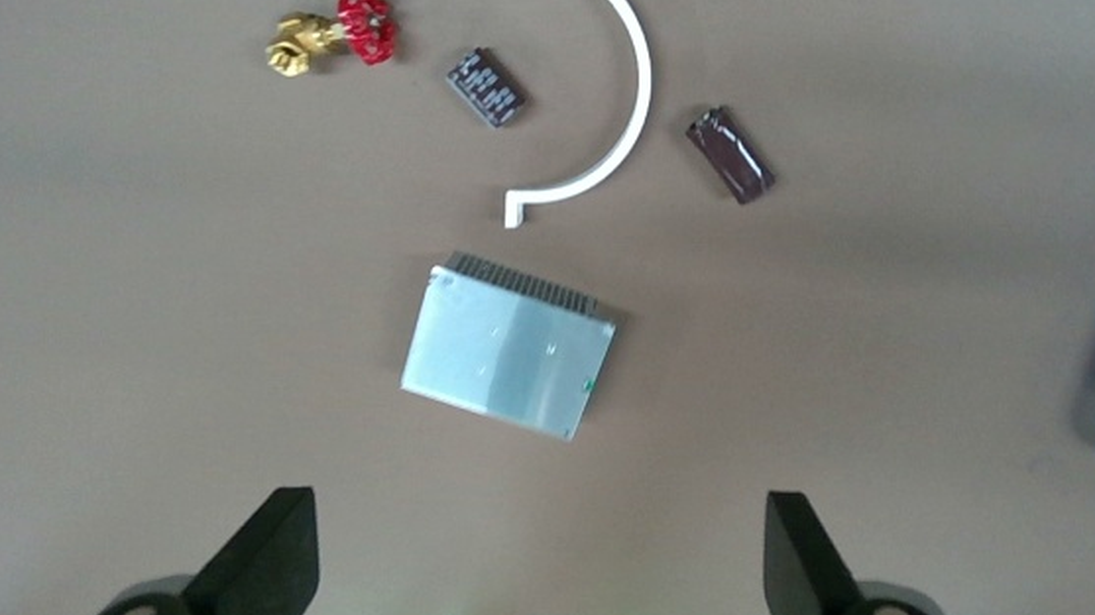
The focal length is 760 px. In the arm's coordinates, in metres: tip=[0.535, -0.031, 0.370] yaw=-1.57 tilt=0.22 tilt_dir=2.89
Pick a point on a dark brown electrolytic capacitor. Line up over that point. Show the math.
Dark brown electrolytic capacitor: pixel (714, 132)
Where the gripper would land: (601, 176)
Offset right in the image ≈ 0.074 m
Offset up in the image ≈ 0.027 m
Image right, in the arm's axes = (cos(yaw), sin(yaw)) = (cos(-1.57), sin(-1.57)) = (0.001, -1.000)
Image up, in the arm's axes = (-sin(yaw), cos(yaw)) = (1.000, 0.001)
Move = offset right · image right + offset up · image up = 0.074 · (0.001, -1.000) + 0.027 · (1.000, 0.001) = (0.027, -0.074) m
Target = tip + move = (0.535, -0.031) + (0.027, -0.074) = (0.562, -0.105) m
Distance to move = √(0.027² + (-0.074)²) = 0.079 m
Lined up to begin with (within 0.02 m)? 0.079 ≥ 0.02, so no
